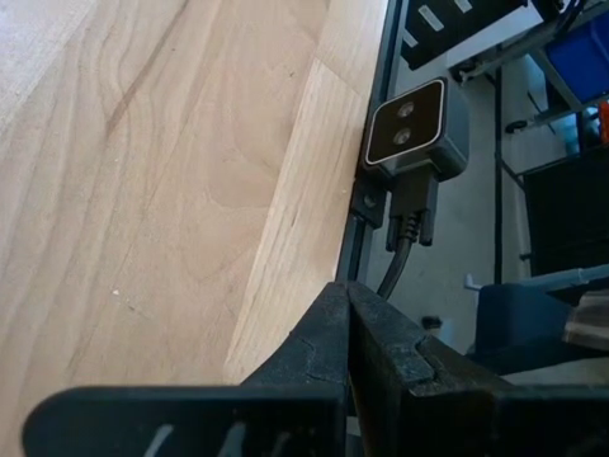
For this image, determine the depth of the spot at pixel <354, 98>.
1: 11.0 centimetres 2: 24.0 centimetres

2

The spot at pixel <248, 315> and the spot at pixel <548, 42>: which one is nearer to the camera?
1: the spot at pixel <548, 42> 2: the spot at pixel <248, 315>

2

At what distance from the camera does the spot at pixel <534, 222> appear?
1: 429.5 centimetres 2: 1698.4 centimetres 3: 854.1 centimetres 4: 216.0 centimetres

4

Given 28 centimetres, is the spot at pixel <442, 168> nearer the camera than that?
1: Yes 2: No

1

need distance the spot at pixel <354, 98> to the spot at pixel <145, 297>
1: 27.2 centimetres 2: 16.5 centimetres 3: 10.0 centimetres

2

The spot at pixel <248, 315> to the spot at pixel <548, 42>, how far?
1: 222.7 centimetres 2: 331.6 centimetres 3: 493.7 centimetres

1

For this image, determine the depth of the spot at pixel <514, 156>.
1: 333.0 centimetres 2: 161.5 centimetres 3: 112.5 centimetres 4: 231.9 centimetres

4

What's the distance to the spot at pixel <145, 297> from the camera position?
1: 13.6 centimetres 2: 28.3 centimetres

1

